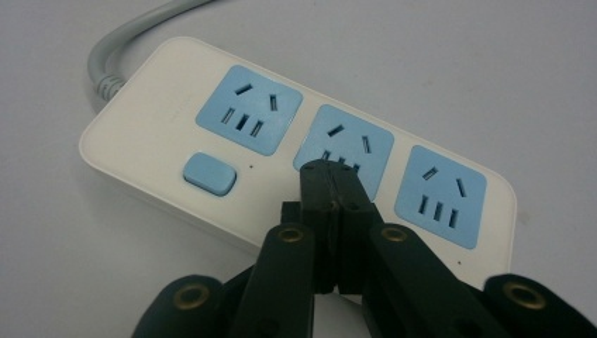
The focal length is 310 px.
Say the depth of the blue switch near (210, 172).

About 11.0 centimetres

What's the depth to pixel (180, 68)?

About 12.9 centimetres

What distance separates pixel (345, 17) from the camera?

About 19.6 centimetres

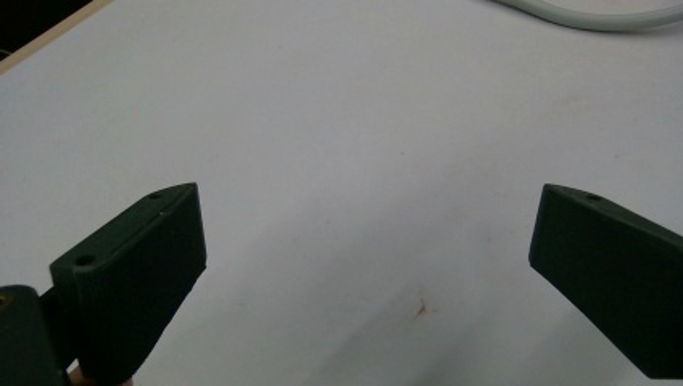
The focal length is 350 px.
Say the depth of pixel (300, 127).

About 19.6 centimetres

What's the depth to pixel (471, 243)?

About 14.2 centimetres

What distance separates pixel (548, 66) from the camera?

About 17.4 centimetres

